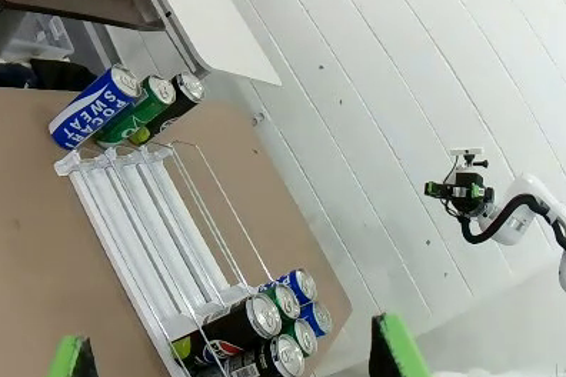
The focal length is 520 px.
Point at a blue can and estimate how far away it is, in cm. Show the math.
Pixel: (115, 90)
Edge pixels: (81, 93), (107, 122)
Apparent size = sqrt((107 - 81)^2 + (122 - 93)^2) = 39 px
Actual size ≈ 5.0 cm
Depth = focal length * actual size / apparent size = 520 * 5.0 / 39 = 66.7 cm
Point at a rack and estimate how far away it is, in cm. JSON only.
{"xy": [179, 269], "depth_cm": 72.9}
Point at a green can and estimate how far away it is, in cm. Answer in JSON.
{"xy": [159, 94], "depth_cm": 69.2}
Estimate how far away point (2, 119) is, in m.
0.595
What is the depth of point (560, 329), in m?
1.725
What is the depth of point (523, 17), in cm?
182.0
